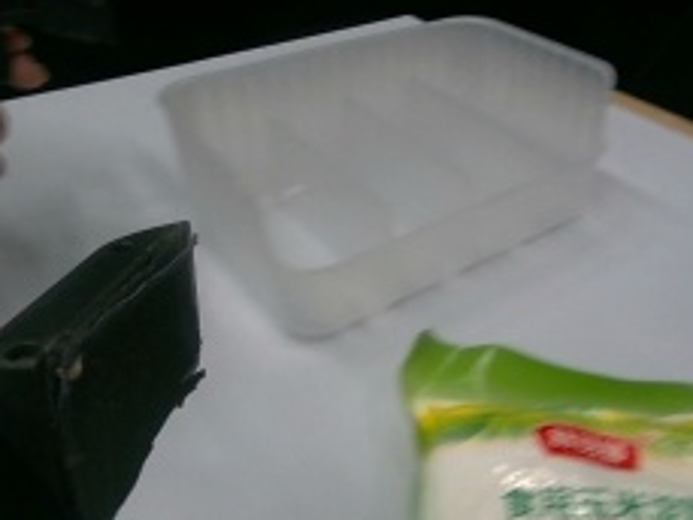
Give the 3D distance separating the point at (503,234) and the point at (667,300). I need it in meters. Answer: 0.095 metres
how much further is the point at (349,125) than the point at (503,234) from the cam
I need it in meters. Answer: 0.060 metres
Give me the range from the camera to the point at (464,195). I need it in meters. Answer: 0.342 metres
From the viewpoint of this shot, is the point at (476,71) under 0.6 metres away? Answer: Yes
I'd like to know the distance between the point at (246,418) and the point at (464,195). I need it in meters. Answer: 0.155 metres
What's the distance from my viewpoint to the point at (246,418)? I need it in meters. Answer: 0.294 metres
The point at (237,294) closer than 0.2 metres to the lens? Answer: No
